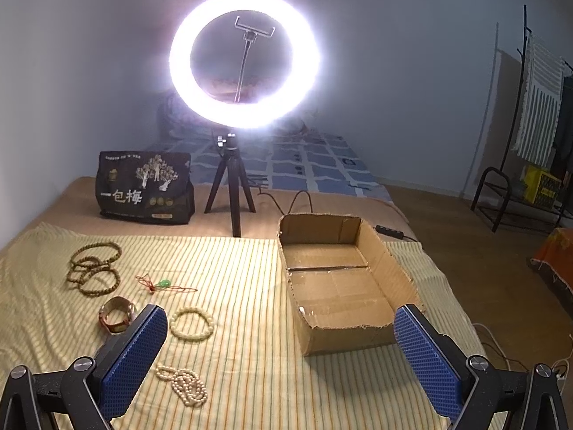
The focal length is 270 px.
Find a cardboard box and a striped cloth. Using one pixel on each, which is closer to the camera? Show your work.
Cardboard box: pixel (348, 287), depth ~ 42.9 cm
Striped cloth: pixel (287, 428), depth ~ 23.1 cm
Compare the depths: 23.1 < 42.9
Answer: striped cloth
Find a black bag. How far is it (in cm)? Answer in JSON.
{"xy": [138, 186], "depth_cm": 52.5}
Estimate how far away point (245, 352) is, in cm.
31.2
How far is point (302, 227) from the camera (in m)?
0.51
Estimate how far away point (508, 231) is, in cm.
147.2
